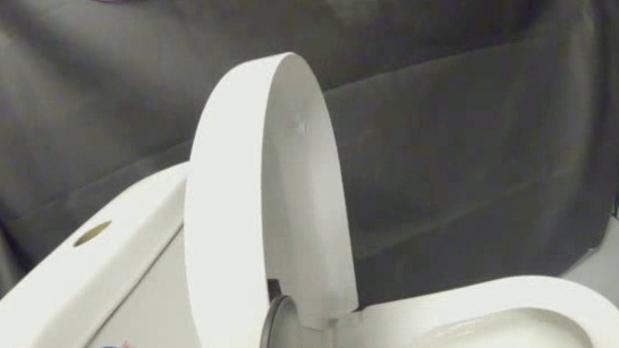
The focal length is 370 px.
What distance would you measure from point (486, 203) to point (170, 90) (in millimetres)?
710

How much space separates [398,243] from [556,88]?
1.983ft

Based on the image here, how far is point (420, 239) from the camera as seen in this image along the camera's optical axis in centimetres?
76.7

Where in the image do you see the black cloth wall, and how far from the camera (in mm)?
(444, 84), 688 mm

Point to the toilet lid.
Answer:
(263, 210)

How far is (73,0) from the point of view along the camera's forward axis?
1.589 ft

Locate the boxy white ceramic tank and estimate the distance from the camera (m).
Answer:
[83, 291], 0.221 m

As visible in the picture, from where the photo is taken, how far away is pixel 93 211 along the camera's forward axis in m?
0.581

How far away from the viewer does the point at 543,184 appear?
816 millimetres

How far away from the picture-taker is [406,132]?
0.696 meters

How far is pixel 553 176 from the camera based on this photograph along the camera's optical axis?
0.819m

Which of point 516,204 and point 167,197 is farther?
point 516,204

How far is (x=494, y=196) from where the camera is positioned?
78.8cm

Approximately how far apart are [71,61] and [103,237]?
0.425 meters

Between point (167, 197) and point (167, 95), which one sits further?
point (167, 95)

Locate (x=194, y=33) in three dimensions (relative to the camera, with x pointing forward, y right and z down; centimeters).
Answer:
(55.9, -18.5, -27.5)

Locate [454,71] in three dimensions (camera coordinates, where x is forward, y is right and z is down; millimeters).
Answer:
(686, 288, -243)

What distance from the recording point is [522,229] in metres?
0.834

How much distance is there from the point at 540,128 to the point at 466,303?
1.870 ft

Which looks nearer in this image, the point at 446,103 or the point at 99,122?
the point at 99,122
